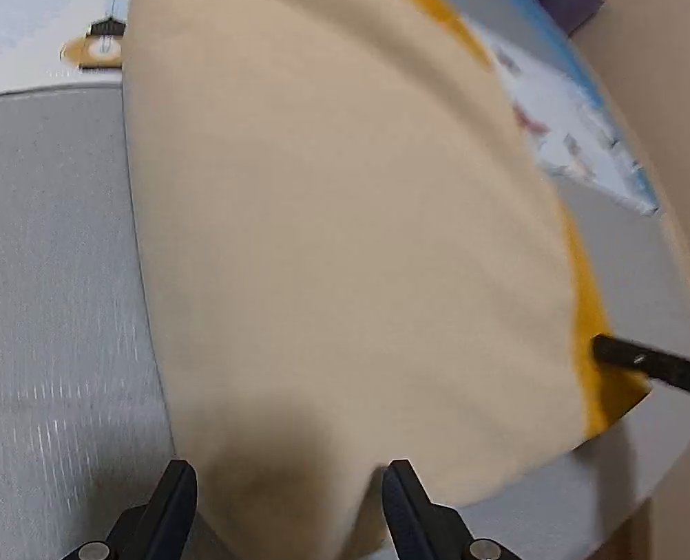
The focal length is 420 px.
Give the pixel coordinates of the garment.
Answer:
(328,222)

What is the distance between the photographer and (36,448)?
0.132 metres

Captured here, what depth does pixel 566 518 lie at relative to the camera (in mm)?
267

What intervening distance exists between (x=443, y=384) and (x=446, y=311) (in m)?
0.032

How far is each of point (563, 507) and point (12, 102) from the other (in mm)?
474

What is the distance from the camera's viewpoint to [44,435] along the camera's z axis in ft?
0.447

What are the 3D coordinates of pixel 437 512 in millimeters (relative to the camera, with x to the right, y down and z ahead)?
(23, 51, 84)

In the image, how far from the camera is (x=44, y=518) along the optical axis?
0.398 ft

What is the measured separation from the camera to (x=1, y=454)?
0.123 meters

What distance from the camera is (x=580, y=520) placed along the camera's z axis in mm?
276

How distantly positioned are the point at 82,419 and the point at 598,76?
44.91 inches

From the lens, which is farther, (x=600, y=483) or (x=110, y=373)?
(x=600, y=483)

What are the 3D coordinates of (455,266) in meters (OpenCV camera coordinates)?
(0.051, -0.007, 0.191)

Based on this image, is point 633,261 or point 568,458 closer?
point 568,458

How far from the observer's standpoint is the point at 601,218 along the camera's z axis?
51.8 cm

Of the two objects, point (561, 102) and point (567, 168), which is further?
point (561, 102)

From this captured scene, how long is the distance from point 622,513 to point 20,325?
50.6 centimetres

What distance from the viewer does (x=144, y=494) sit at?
14.6 centimetres
